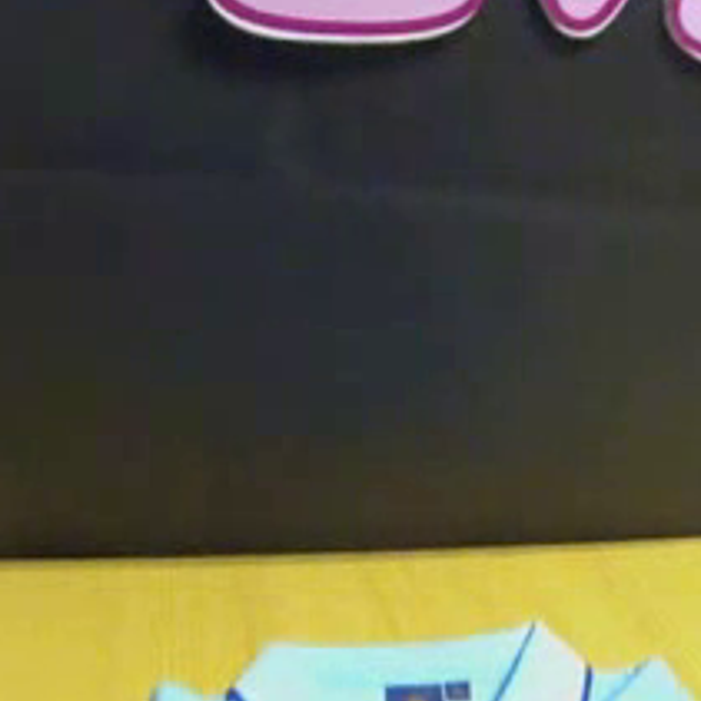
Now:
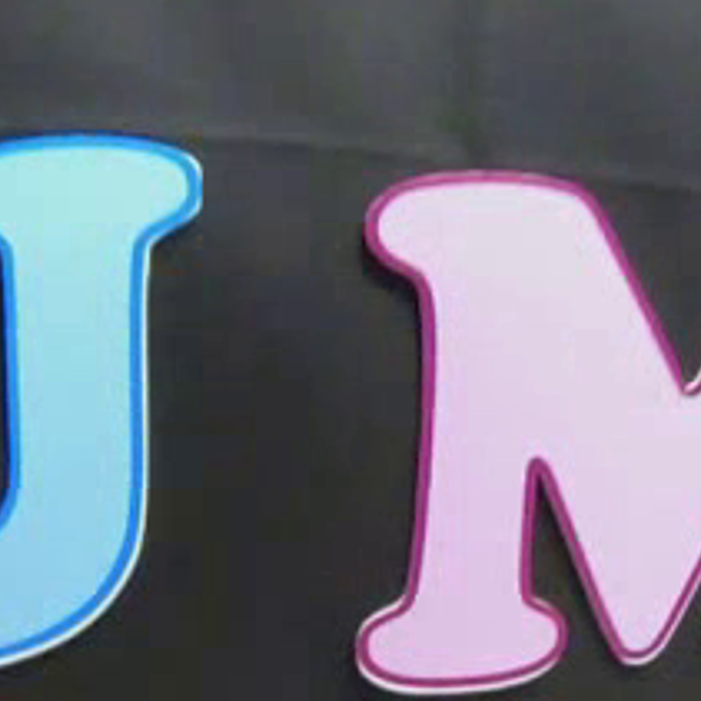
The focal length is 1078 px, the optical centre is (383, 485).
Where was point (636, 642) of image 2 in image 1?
[576, 9]
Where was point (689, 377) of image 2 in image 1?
out of view
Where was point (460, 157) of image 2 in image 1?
out of view
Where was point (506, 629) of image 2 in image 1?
out of view
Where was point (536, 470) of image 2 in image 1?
out of view
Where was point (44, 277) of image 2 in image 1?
out of view
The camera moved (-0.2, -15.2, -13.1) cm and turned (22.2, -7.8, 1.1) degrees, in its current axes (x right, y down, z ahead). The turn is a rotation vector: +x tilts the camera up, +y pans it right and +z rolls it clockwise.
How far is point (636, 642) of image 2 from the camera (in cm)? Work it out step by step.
In image 1: (576, 9)
Lens distortion: too large to triangulate
Depth by eye ≈ 58.5 cm
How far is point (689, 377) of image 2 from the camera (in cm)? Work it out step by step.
In image 1: out of view, so can't triangulate
Depth by eye ≈ 57.2 cm
